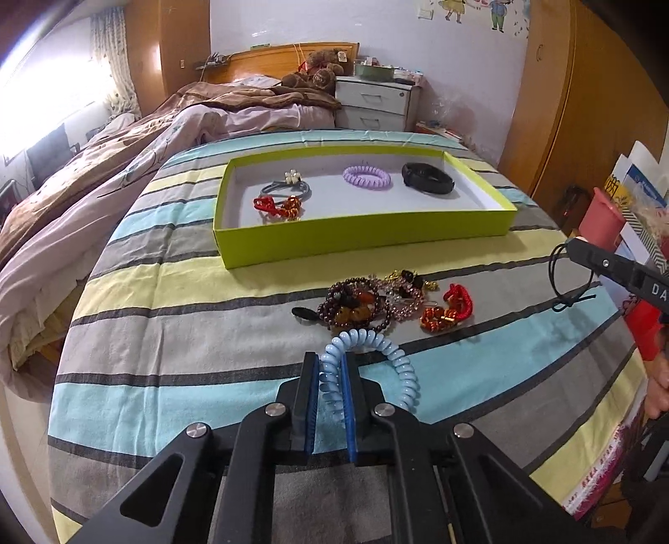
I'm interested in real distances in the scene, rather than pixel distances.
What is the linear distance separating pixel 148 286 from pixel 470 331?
0.235 m

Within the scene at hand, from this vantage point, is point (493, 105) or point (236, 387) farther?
point (493, 105)

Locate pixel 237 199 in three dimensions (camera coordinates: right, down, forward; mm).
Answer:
(-96, -94, 236)

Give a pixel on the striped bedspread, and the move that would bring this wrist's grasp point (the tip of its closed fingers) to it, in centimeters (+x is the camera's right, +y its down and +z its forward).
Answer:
(188, 317), offset (-9.4, -1.8, 2.0)

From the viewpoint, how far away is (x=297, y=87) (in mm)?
1078

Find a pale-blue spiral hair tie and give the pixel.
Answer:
[376, 356]

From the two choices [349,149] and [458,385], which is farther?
[349,149]

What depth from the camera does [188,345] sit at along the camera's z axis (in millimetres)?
138

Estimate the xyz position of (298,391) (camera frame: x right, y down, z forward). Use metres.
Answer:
(-0.012, 0.036, 0.089)

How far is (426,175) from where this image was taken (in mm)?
286

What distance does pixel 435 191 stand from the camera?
258mm

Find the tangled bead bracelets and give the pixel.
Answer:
(368, 303)

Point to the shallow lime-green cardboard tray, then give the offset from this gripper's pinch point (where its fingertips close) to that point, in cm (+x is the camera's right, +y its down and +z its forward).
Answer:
(363, 240), offset (2.4, -7.4, 5.8)

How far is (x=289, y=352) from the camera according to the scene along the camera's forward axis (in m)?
0.140

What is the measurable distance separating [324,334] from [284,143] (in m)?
0.343

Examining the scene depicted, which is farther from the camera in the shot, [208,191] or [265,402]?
[208,191]

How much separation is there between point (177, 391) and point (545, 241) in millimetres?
387

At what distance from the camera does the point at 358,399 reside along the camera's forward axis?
0.276ft

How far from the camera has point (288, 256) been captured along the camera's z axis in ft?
0.601

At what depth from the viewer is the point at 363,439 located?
7.0 cm

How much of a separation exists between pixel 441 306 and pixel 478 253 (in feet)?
0.271
